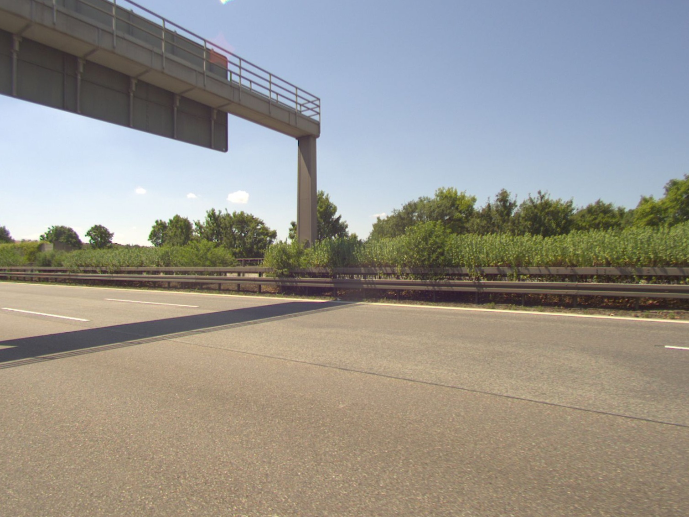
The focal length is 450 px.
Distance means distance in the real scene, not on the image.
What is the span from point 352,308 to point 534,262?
17.5ft

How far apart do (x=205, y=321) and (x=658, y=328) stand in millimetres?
9779

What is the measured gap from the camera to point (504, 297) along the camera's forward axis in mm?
14108

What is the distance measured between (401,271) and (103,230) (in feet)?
249

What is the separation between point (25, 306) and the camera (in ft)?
52.0

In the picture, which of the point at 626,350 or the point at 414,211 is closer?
the point at 626,350

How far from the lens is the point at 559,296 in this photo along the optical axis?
43.6 feet

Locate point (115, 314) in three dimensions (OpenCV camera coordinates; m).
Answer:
(-6.71, 1.60, 12.94)

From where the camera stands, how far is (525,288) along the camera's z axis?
13005 millimetres

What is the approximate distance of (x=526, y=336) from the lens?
8.49m

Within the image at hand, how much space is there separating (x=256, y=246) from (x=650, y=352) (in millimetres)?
44859

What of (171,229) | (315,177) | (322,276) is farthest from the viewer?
(171,229)

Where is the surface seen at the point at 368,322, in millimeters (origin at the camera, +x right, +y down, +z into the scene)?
(534, 1436, 10558)

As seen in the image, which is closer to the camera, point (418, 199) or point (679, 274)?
point (679, 274)

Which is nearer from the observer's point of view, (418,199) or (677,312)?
(677,312)

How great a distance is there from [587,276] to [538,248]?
1.41 meters

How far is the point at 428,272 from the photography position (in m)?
14.9

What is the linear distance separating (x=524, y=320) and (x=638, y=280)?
341cm

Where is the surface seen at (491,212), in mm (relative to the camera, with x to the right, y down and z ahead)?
(11314, -3453, 35979)

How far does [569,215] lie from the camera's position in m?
33.0

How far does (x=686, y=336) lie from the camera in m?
8.51

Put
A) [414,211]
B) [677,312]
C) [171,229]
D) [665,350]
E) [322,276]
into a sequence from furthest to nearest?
[171,229] > [414,211] > [322,276] > [677,312] > [665,350]

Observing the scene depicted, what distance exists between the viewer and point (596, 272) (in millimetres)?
12270
